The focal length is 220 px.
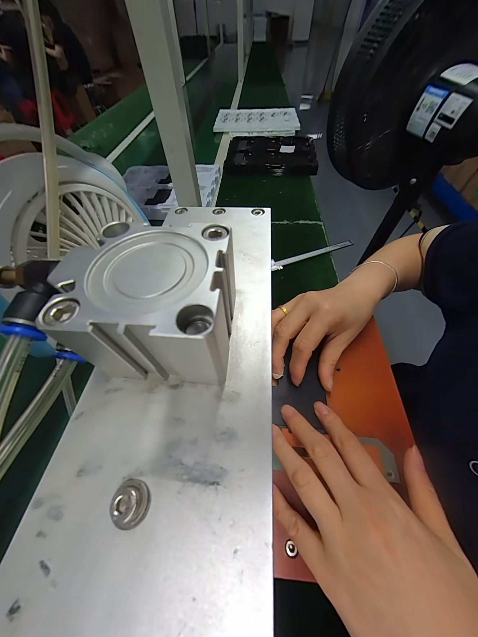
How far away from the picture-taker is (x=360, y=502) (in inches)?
5.33

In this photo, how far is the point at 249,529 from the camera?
0.065 metres

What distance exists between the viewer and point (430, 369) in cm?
23.8

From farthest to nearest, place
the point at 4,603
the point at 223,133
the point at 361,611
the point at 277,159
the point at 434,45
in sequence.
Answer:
the point at 223,133
the point at 277,159
the point at 434,45
the point at 361,611
the point at 4,603

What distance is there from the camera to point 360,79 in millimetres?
402

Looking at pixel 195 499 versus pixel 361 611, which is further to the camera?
pixel 361 611

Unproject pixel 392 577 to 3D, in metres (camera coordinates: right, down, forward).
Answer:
(0.080, 0.134, 0.112)

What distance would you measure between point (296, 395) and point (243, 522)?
0.159 meters

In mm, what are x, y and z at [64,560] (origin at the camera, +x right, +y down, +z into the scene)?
(-51, 71, 63)

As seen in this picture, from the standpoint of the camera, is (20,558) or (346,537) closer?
(20,558)

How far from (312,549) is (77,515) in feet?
0.468

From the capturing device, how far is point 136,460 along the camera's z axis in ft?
0.250

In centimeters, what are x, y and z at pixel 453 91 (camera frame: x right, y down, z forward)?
(35.1, -37.1, 35.3)

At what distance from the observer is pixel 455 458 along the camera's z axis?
0.629ft

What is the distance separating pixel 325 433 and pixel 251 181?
743 mm

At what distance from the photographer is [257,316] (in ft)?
0.360

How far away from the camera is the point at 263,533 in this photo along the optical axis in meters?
0.065

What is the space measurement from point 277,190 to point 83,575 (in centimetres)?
77.7

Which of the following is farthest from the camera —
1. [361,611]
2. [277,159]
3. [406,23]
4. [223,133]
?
[223,133]

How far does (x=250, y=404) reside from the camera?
8.6 centimetres

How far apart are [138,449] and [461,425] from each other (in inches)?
10.97
